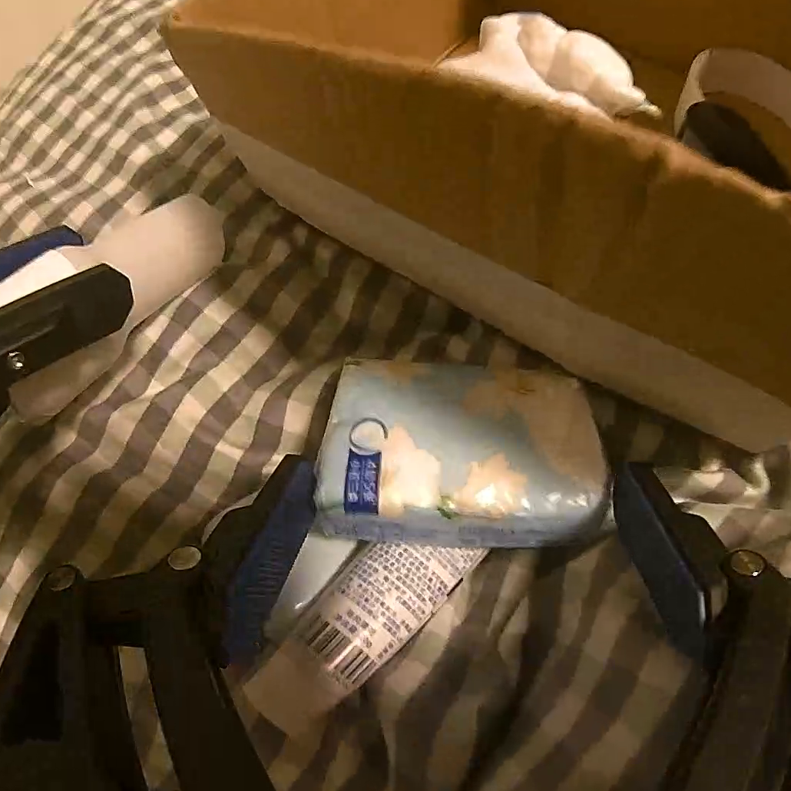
Q: Suppose a camera move to centre the brown cardboard box at column 759, row 316 is too large. Which side of centre will the brown cardboard box at column 759, row 316 end up on, left or right?
A: Left
Q: Were the photo reflected across its horizontal midline, where would the brown cardboard box at column 759, row 316 end up, right or left?
A: Right
